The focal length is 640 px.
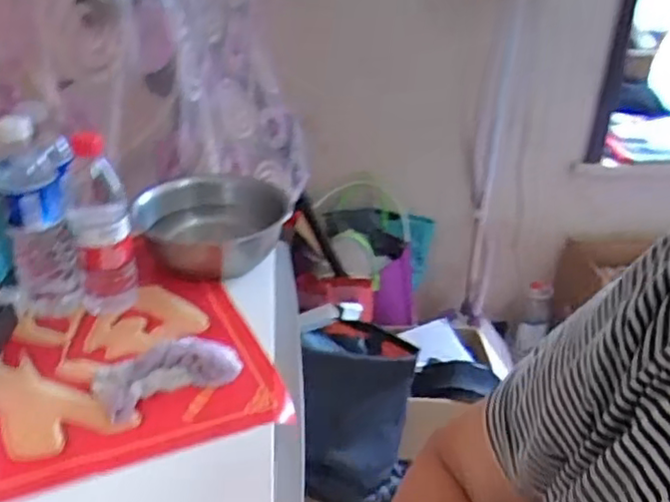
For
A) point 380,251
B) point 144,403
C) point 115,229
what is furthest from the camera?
point 380,251

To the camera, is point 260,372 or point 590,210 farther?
point 590,210

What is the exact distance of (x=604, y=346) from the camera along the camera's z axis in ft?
0.972

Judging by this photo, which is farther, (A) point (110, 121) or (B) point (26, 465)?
(A) point (110, 121)

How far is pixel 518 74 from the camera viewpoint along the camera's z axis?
1702 mm

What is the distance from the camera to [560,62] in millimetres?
1739

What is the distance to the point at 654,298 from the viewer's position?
0.284 m

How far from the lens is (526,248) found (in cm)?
188.7

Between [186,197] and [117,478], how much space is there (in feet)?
1.419

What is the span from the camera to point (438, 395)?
4.875 ft

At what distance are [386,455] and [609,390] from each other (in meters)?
1.012

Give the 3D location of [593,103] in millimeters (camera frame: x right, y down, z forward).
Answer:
(718, -411, 1848)

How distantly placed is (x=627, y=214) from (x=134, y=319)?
160.9 cm

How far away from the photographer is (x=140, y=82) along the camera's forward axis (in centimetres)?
76.1

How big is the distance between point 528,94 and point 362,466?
1081 mm

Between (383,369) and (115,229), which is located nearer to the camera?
(115,229)

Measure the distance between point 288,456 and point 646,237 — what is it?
1725mm

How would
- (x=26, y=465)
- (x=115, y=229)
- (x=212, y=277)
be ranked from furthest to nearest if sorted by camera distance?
(x=212, y=277) > (x=115, y=229) > (x=26, y=465)

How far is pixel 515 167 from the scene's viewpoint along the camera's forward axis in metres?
1.810

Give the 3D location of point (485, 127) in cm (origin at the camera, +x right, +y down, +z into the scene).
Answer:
(40.5, -33.4, 177.2)

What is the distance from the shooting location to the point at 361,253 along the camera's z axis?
5.574 feet

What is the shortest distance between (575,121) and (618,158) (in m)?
0.199

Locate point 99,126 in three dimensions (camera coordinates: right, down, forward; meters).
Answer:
(-0.286, -0.151, 0.765)
